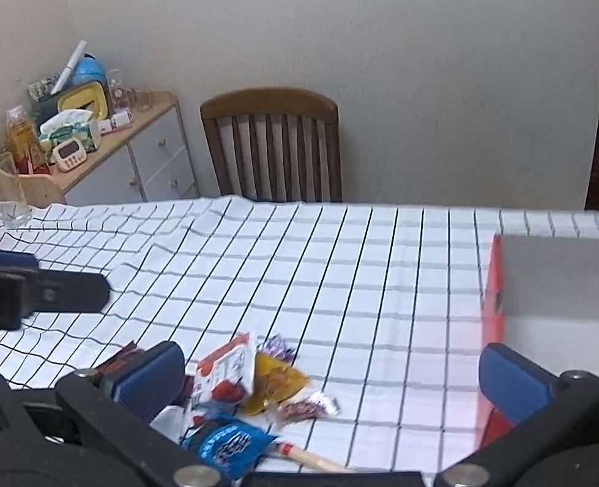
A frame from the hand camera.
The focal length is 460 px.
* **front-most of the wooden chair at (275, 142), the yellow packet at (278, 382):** the yellow packet
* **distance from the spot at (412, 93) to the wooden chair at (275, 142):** 41.1 centimeters
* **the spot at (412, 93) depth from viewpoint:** 115.8 centimeters
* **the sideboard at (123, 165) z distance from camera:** 105.3 centimeters
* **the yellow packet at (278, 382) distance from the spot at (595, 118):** 119.1 centimeters
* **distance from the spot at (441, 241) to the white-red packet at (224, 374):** 33.5 centimeters
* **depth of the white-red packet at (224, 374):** 37.7 centimeters
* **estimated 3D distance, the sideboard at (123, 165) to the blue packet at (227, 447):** 89.0 centimeters
